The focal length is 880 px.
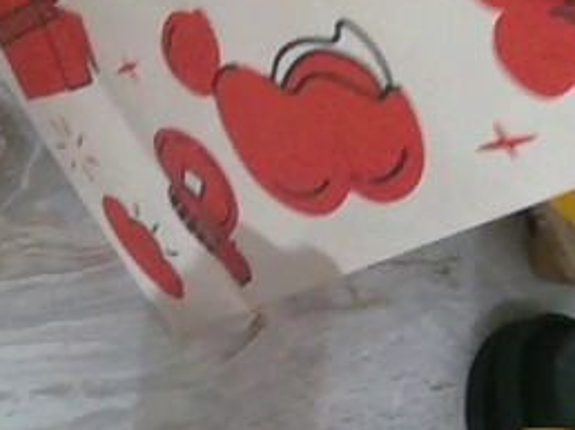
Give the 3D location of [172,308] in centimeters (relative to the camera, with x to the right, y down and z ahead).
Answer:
(-3.9, 3.2, 29.9)

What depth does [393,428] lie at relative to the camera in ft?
1.143

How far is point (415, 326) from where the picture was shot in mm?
368

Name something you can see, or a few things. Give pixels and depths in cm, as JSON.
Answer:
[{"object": "loose black lid", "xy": [562, 386], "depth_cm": 35.4}]

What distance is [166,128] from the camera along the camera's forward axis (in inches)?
9.38

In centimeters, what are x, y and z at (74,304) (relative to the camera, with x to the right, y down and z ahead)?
(-7.2, 3.0, 29.3)

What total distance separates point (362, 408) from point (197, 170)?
14.6 centimetres

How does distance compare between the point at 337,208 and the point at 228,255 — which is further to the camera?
the point at 228,255

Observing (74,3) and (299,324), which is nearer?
(74,3)

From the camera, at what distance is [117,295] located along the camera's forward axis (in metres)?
0.301

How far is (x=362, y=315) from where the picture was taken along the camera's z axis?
1.166ft

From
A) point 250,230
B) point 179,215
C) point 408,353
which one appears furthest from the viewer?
point 408,353

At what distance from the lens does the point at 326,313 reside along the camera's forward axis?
34.6cm

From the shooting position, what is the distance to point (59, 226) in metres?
0.297

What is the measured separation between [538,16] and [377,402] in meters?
0.233

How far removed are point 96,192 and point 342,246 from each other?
0.116 metres

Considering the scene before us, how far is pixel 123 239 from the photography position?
29.8 centimetres

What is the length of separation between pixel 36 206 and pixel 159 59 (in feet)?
0.314
